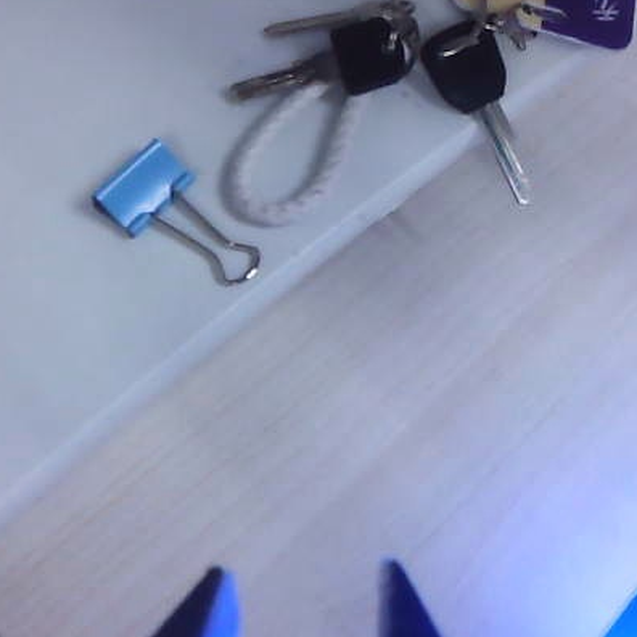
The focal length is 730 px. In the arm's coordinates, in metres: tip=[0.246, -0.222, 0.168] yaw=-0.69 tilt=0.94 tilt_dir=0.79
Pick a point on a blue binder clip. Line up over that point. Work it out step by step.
Blue binder clip: pixel (153, 182)
Going straight down, the gripper lands at: (288, 612)
Error right in the picture ≈ -0.048 m
Error up in the picture ≈ 0.110 m
Picture right, in the arm's axes = (cos(yaw), sin(yaw)) = (cos(-0.69), sin(-0.69)) = (0.771, -0.637)
Picture up, in the arm's axes = (-sin(yaw), cos(yaw)) = (0.637, 0.771)
Move = error right × picture right + error up × picture up = -0.048 × (0.771, -0.637) + 0.110 × (0.637, 0.771) = (0.033, 0.115) m
New position = tip + move = (0.246, -0.222) + (0.033, 0.115) = (0.279, -0.107) m
Length of the move = √(0.033² + 0.115²) = 0.120 m
Lined up before the move (within 0.02 m)? 0.120 ≥ 0.02, so no
